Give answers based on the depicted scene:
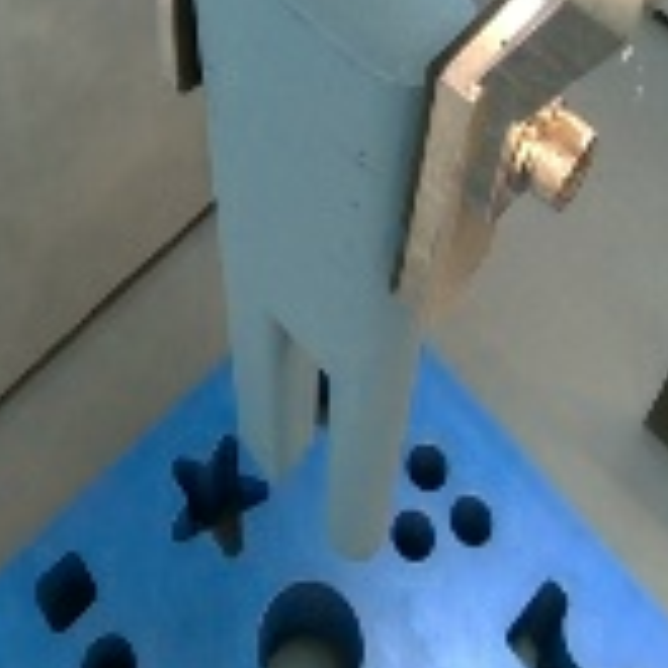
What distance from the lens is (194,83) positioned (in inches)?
6.44

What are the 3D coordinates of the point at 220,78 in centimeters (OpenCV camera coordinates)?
(-2.2, -3.8, 15.3)

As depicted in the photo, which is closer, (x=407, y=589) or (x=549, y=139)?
(x=549, y=139)

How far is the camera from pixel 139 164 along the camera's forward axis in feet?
1.501

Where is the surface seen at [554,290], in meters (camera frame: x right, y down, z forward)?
(0.130, -0.019, 0.483)

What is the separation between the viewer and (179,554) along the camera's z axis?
34.1 centimetres

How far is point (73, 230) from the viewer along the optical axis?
1.431 ft

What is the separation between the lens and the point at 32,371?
0.436 m

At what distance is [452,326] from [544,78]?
1.178ft

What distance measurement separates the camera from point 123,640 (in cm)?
32.5

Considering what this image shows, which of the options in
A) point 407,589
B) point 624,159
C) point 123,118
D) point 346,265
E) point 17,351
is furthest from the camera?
point 624,159

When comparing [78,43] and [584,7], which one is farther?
[78,43]

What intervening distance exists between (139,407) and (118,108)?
0.130 meters

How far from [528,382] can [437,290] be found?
0.321m

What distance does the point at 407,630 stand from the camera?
0.333 meters

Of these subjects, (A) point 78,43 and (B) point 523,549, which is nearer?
(B) point 523,549

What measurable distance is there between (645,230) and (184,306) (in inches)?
11.32

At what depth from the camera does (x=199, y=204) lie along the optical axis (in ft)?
1.589

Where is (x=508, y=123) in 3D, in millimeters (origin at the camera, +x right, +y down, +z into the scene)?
(25, -23, 119)

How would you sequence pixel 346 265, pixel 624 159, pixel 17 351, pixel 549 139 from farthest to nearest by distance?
pixel 624 159, pixel 17 351, pixel 346 265, pixel 549 139

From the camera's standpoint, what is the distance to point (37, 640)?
32.1 cm

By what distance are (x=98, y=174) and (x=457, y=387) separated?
0.220 metres

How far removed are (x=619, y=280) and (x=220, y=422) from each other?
259mm
